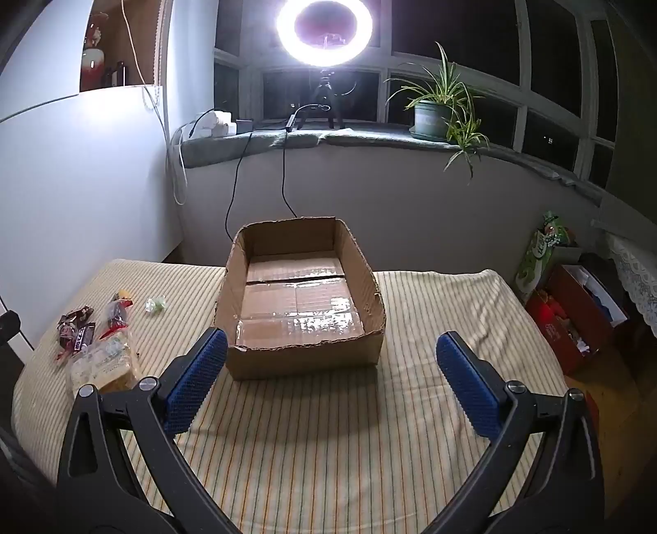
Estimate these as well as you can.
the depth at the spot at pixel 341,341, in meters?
Approx. 0.218 meters.
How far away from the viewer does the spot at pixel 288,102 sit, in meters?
Approx. 1.206 meters.
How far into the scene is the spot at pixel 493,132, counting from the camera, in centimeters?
Approx. 114.0 centimeters.
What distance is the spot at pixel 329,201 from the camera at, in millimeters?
Approx. 668 millimeters.
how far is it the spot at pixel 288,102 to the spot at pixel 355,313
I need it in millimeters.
Approx. 1318 millimeters.
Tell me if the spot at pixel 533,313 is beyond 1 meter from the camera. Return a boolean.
False
